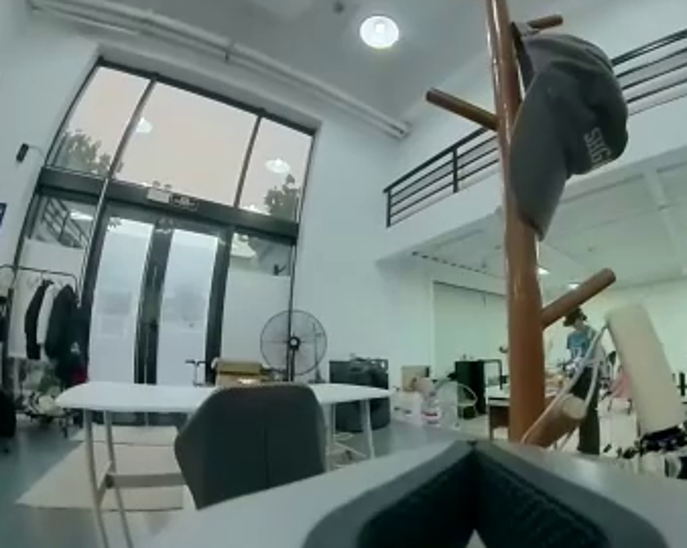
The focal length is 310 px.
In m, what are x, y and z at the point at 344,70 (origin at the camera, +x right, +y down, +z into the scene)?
(-0.170, -3.143, 4.467)

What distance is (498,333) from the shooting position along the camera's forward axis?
17.456ft

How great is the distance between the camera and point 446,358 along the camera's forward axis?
4664 millimetres

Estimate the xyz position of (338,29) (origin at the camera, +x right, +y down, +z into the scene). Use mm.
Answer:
(-317, -3439, 3902)

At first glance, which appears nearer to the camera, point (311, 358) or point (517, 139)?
point (517, 139)

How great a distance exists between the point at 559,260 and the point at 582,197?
1970 millimetres

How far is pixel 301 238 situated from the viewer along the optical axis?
418.2 cm

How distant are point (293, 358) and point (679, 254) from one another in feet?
19.846

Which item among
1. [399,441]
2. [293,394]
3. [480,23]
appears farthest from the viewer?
[480,23]

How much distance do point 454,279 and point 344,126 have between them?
3.123 meters

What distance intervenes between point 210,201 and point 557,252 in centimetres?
496.1

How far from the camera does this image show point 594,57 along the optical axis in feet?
0.616

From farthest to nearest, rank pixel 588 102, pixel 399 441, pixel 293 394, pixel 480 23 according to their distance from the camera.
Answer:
pixel 480 23 → pixel 399 441 → pixel 293 394 → pixel 588 102

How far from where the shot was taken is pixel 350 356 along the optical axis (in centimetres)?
403.6

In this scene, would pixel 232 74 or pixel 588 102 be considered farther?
pixel 232 74

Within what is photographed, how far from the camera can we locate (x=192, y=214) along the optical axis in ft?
12.780

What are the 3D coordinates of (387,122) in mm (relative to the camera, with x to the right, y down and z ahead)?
(587, -2469, 4784)

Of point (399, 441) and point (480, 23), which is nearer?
point (399, 441)

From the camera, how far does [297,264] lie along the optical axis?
408.6 centimetres

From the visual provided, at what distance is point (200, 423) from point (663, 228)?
15.425 ft

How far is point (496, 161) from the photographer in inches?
118.18

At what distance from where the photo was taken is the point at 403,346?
4396 millimetres

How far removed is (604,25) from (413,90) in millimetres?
2977
